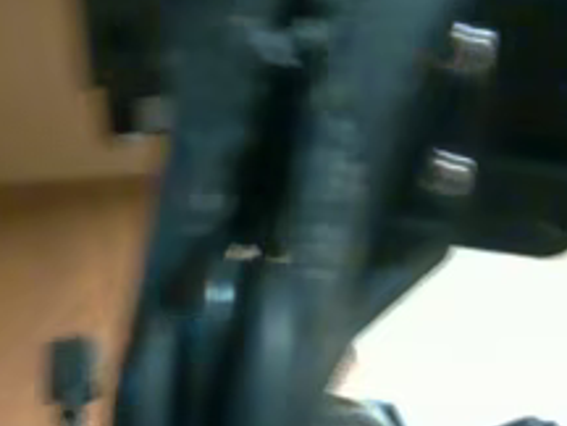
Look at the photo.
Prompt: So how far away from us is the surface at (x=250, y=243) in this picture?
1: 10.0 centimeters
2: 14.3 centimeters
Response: 1

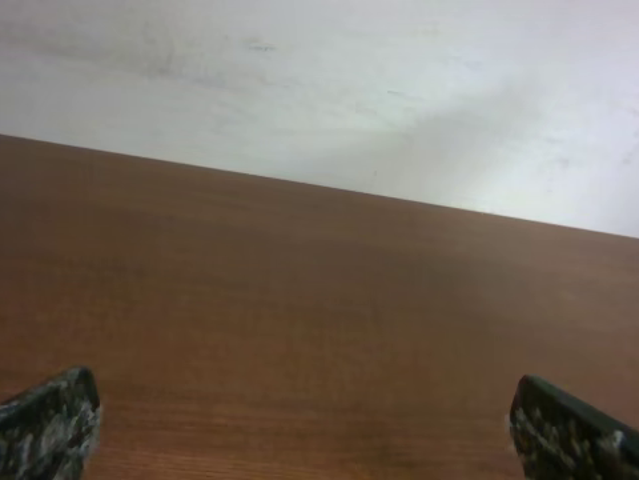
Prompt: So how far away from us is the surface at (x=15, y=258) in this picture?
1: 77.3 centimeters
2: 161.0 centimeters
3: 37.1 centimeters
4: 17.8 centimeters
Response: 3

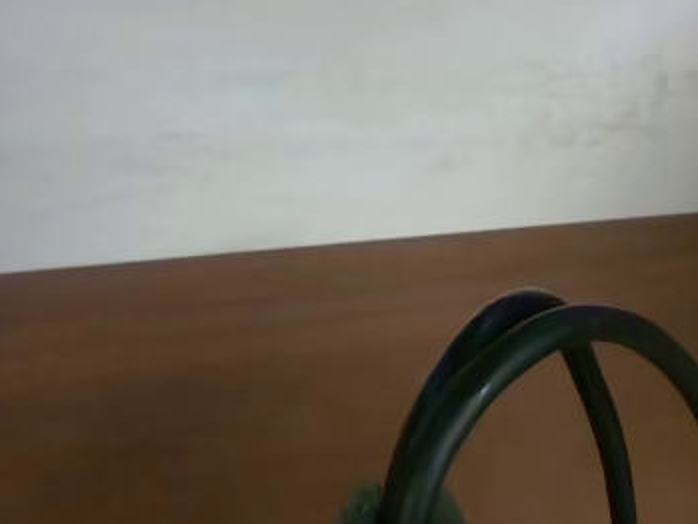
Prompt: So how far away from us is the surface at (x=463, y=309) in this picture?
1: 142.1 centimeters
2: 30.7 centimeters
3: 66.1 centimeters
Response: 3

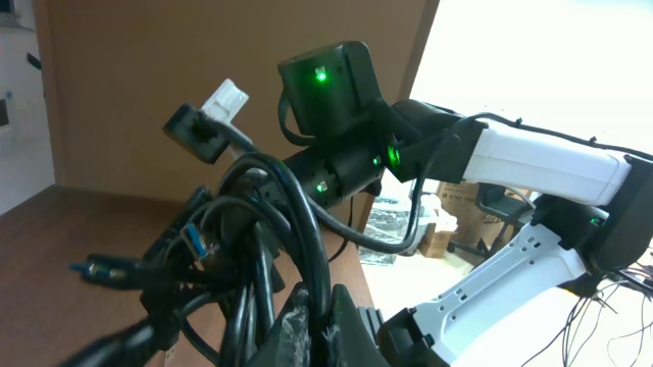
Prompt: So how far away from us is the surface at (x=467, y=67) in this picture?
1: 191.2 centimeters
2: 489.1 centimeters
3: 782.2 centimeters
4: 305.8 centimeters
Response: 1

